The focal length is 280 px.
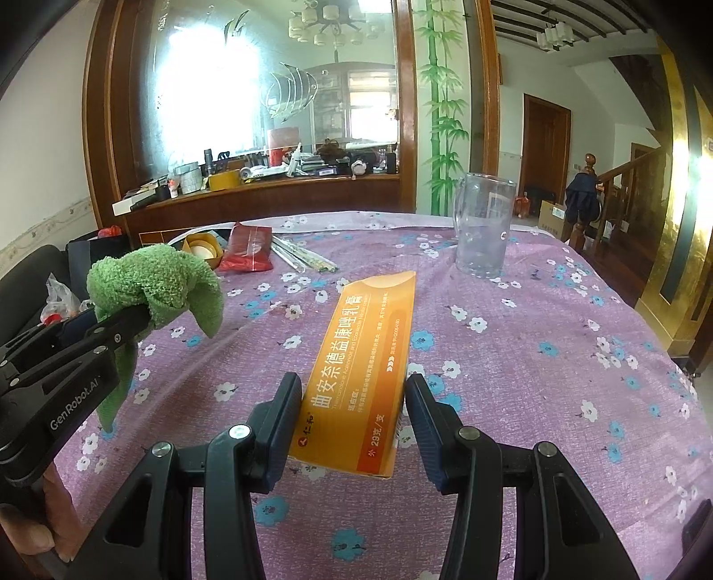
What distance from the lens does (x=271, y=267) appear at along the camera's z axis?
416mm

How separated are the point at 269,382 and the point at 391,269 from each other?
247 millimetres

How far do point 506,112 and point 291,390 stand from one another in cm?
466.7

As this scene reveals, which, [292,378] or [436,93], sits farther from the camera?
[436,93]

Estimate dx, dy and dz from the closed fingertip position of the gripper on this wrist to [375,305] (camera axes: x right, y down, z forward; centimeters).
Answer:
(1.2, -3.8, 1.4)

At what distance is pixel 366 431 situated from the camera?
0.330 feet

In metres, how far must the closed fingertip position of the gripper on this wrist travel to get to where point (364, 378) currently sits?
0.014

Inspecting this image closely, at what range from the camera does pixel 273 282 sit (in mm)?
381

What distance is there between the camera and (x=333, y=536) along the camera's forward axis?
121 mm

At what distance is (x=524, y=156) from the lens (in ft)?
10.476

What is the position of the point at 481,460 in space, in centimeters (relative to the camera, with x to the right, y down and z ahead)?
(3.6, 4.2, 6.1)

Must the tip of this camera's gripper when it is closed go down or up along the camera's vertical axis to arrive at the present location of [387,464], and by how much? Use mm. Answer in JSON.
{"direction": "down", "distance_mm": 22}

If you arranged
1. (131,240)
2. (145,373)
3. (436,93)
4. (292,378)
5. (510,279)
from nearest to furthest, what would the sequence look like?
(292,378)
(145,373)
(510,279)
(436,93)
(131,240)

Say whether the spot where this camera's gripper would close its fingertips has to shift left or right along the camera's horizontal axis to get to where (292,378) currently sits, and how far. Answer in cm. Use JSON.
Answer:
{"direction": "left", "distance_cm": 2.5}

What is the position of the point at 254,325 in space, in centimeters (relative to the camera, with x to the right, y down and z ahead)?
(-10.9, 1.9, 29.3)

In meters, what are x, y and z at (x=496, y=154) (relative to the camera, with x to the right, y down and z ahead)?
(0.422, -0.449, 0.623)

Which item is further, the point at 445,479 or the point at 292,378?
the point at 292,378

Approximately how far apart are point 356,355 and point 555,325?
11.51 inches

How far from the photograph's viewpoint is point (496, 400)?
0.658 ft

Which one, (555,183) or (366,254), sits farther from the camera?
(555,183)

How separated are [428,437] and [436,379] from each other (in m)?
0.160

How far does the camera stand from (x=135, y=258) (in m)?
0.130

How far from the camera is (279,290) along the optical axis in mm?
360

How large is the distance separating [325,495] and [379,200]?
734mm

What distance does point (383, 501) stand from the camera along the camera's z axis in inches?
5.55

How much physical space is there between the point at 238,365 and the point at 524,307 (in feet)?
1.149

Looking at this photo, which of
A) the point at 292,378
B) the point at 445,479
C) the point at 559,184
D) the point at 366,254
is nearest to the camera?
the point at 445,479
